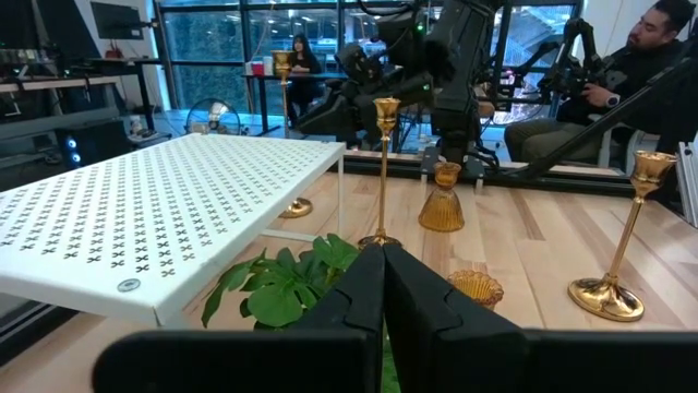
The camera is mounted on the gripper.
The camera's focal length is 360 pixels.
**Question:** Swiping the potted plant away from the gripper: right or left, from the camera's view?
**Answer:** left

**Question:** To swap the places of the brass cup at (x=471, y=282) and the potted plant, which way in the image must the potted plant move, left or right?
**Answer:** right

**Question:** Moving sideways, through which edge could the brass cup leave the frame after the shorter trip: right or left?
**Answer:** right

